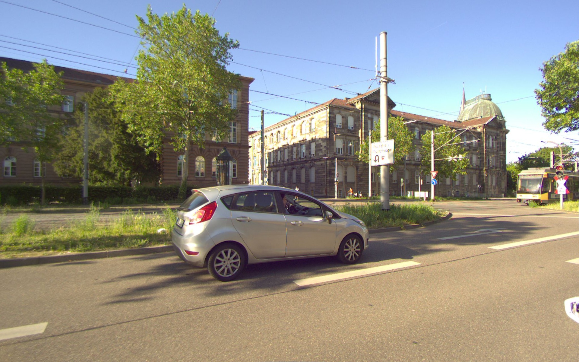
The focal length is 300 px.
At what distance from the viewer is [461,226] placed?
10944mm

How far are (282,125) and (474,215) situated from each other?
52.9 m

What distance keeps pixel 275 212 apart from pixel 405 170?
59698 mm

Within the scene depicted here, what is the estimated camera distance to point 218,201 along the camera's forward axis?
15.3 feet

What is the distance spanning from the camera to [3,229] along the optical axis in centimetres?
761

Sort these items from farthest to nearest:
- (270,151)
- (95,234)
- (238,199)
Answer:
1. (270,151)
2. (95,234)
3. (238,199)

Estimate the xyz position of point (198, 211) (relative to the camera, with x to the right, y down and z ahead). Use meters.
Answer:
(-1.38, 0.40, 4.40)

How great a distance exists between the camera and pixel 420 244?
763 centimetres

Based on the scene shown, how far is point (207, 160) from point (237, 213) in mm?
36321

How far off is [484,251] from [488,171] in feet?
266

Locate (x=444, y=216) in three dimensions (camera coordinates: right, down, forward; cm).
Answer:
(743, 153, 1440)

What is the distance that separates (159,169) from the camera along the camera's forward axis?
36.2 metres

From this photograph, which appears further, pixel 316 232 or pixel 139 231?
pixel 139 231

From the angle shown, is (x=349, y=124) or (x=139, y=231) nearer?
(x=139, y=231)

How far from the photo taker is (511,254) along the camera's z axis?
6.64m

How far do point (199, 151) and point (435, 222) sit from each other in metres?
32.7

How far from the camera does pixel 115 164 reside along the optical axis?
32.9 meters

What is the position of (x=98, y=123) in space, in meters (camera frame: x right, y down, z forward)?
(-22.53, -6.65, 34.65)

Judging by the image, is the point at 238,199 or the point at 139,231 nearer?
the point at 238,199

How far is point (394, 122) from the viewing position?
151 ft

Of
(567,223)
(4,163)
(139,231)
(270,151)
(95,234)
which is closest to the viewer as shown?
(95,234)

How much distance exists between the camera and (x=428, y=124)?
6421 cm

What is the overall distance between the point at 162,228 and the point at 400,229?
320 inches
